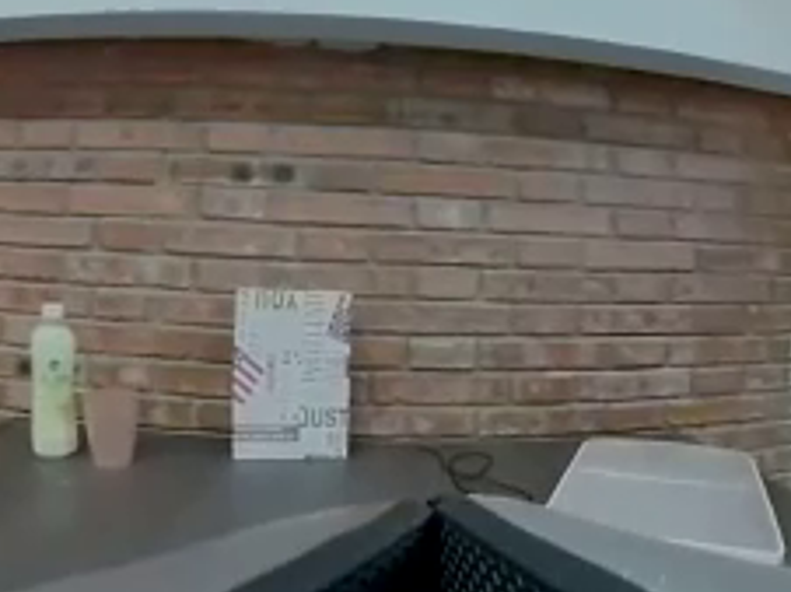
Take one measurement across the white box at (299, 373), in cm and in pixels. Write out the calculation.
True size: about 16.9 cm
Endpoints: (236, 372), (348, 375)
Size in the image = sqrt((348 - 236)^2 + (375 - 372)^2) = 112 px
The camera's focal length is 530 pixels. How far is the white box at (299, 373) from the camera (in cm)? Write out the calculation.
Distance from the camera = focal length * true size / size in the image = 530 * 16.9 / 112 = 80.0 cm
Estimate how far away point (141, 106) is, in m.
0.860
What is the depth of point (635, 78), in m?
0.975
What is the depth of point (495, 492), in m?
0.674
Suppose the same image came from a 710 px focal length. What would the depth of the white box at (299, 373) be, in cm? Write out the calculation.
Distance from the camera = focal length * true size / size in the image = 710 * 16.9 / 112 = 107.1 cm
